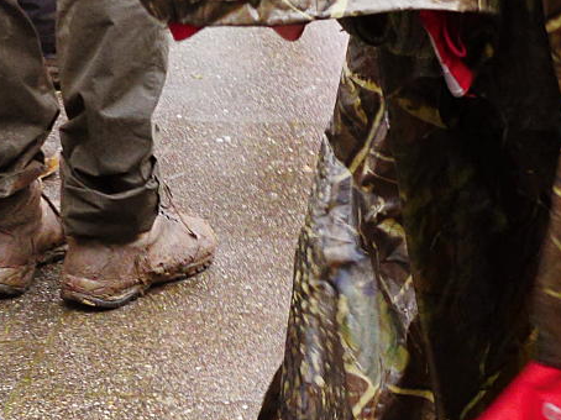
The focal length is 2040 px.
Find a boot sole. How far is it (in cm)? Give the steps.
Location: (129, 292)
Endpoints: (67, 303), (213, 258)
Span in the image = sqrt((213 - 67)^2 + (303 - 258)^2) = 153 px
True span: about 22.8 cm
Depth = focal length * true span / span in the image = 2040 * 22.8 / 153 = 304.0 cm
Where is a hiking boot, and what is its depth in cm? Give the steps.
Location: (136, 261)
Endpoints: (61, 288), (214, 234)
Span in the image = sqrt((214 - 61)^2 + (288 - 234)^2) = 162 px
True span: about 24.7 cm
Depth = focal length * true span / span in the image = 2040 * 24.7 / 162 = 311.0 cm
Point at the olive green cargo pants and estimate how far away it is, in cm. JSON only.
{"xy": [88, 1], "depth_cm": 292.8}
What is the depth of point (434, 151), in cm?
215.4
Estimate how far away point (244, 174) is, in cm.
354.5
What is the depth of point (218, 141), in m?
3.686
